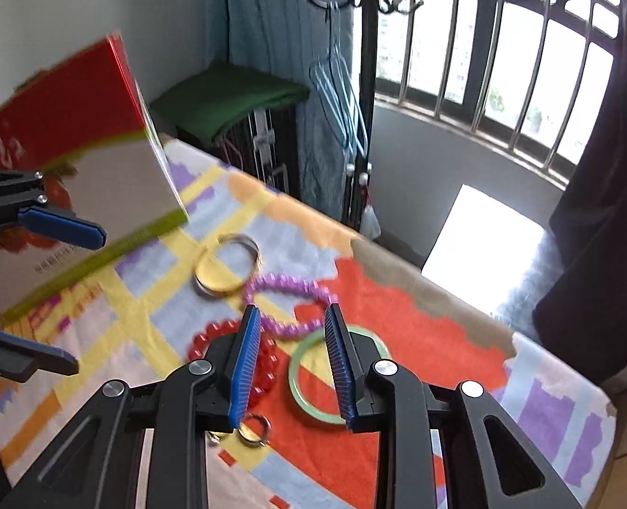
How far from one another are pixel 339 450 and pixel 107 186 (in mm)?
286

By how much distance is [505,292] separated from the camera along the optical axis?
495 millimetres

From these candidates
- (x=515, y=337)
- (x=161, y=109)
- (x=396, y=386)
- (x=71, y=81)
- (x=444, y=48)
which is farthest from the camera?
(x=161, y=109)

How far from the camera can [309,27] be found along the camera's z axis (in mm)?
593

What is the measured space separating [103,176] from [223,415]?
0.779 ft

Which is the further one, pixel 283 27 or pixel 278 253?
pixel 283 27

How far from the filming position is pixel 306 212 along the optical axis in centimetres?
29.0

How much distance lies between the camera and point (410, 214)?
1.012 meters

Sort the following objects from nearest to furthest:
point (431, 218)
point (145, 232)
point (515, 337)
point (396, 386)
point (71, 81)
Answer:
point (396, 386) → point (71, 81) → point (515, 337) → point (145, 232) → point (431, 218)

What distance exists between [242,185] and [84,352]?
10.04 inches

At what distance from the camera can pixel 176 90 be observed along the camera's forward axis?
0.812 metres

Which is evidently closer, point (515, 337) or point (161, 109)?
point (515, 337)

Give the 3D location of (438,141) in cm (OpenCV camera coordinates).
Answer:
(38.0, -33.3, 76.4)

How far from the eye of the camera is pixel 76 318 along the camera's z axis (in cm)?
22.4

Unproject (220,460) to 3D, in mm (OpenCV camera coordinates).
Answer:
(-62, 148, 159)

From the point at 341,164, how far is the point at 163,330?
0.810 meters

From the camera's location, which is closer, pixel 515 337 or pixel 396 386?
pixel 396 386

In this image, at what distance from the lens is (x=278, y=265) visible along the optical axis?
0.843 feet

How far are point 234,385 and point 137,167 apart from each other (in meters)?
0.227

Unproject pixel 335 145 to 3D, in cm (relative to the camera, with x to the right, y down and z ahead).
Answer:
(7.4, -34.4, 86.6)

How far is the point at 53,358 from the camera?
7.0cm

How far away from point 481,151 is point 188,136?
82.3cm

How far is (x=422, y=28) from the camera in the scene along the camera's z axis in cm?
60.7
